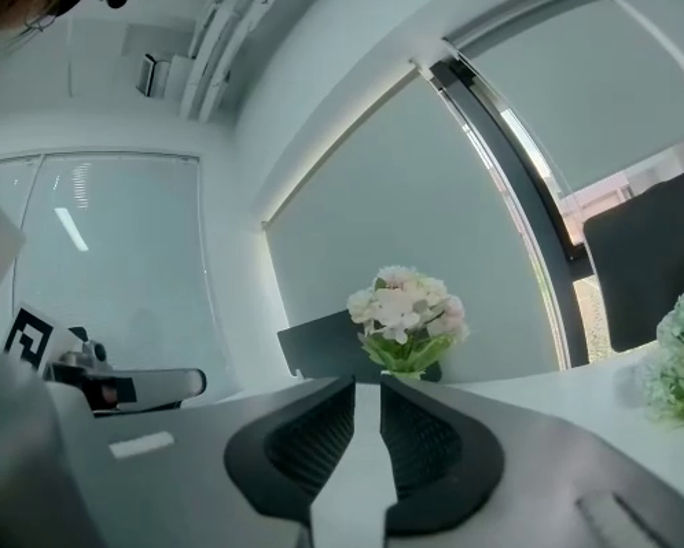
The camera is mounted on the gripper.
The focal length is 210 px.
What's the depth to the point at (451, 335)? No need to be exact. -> Roughly 0.24 m from the viewpoint.
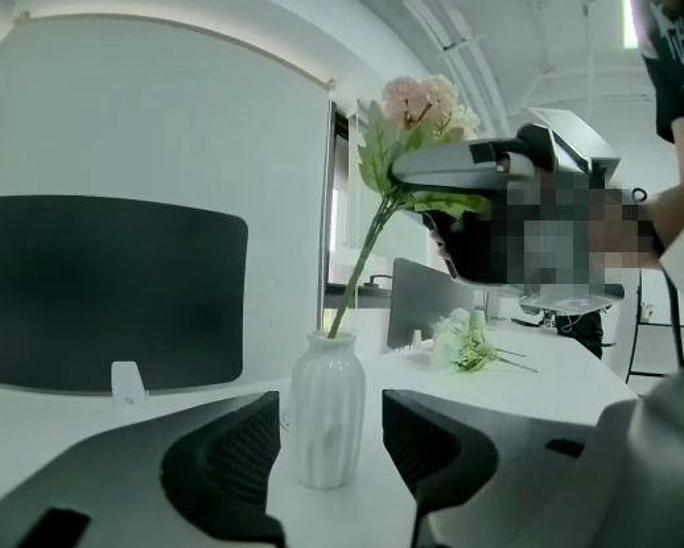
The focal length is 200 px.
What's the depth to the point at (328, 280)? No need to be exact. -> Roughly 0.73 m from the viewpoint.
